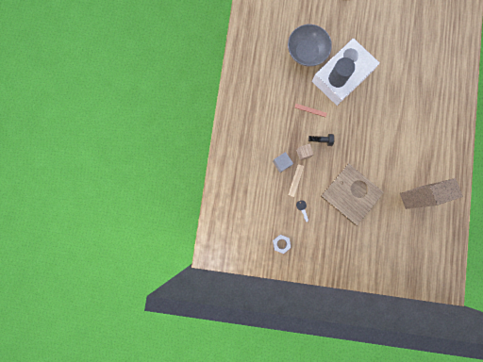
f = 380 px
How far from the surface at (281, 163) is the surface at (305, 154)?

Around 0.06 meters.

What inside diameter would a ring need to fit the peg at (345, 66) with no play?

Around 0.04 meters.

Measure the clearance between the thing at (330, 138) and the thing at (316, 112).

Around 0.05 meters.

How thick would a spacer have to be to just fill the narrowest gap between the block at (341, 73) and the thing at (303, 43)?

Around 0.01 meters.

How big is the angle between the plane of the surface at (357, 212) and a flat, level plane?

Around 0 degrees.

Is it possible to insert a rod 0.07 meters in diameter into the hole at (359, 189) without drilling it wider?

No.

